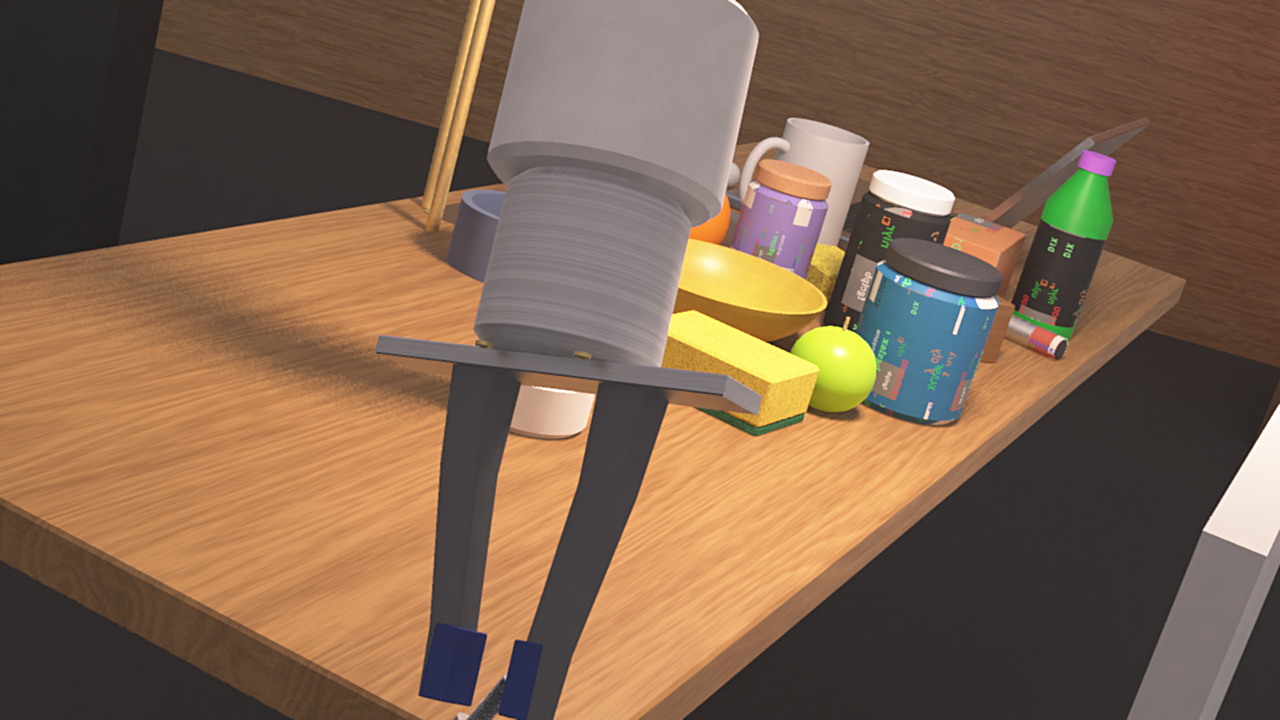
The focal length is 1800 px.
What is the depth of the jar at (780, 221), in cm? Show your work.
Physical size ≈ 8.1 cm
Edges: (768, 261), (798, 165)
Size in pixels = sqrt((798 - 768)^2 + (261 - 165)^2) = 101 px
Distance from the camera = focal length * physical size / size in pixels = 1800 * 8.1 / 101 = 144.4 cm
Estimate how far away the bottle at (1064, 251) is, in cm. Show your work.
Physical size ≈ 15.7 cm
Edges: (1038, 325), (1100, 154)
Size in pixels = sqrt((1100 - 1038)^2 + (325 - 154)^2) = 182 px
Distance from the camera = focal length * physical size / size in pixels = 1800 * 15.7 / 182 = 155.3 cm
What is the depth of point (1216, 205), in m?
4.54
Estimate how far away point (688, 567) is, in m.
0.92
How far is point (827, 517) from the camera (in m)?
1.04
